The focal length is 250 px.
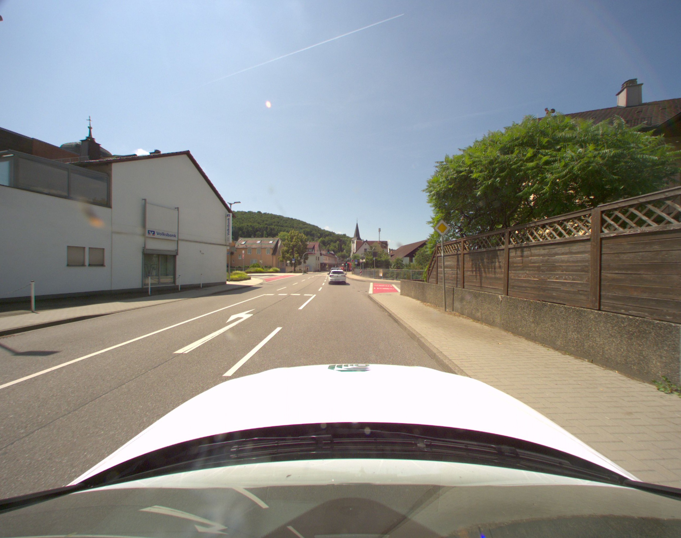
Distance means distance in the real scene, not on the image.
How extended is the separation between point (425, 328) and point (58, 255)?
15.9m

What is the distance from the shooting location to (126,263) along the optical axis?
46.7ft

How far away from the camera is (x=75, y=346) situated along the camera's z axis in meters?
5.01

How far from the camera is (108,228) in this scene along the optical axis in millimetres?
13395

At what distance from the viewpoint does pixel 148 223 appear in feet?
50.0

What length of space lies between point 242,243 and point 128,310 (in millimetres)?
65936

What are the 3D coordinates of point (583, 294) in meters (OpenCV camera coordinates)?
(3.73, 0.42, 4.00)

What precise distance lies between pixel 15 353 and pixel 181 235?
14712mm

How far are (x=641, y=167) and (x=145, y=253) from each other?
20145 mm

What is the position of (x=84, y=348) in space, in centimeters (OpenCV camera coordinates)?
(-511, 156, 500)

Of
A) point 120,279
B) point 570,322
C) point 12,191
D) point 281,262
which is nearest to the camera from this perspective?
point 570,322

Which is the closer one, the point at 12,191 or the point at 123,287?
the point at 12,191

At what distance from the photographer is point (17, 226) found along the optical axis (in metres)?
10.2

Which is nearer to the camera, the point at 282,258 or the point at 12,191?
the point at 12,191

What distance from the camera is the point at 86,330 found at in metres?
6.27

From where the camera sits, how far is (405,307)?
30.9ft

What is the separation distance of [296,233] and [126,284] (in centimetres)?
5226

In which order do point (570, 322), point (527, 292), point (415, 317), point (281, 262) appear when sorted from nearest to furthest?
point (570, 322) → point (527, 292) → point (415, 317) → point (281, 262)

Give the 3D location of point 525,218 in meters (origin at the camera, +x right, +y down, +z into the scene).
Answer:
(5.05, -1.36, 7.14)

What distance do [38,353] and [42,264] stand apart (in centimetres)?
991

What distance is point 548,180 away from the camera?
457cm

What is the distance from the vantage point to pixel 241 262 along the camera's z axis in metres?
68.7

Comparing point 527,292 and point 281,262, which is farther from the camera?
point 281,262
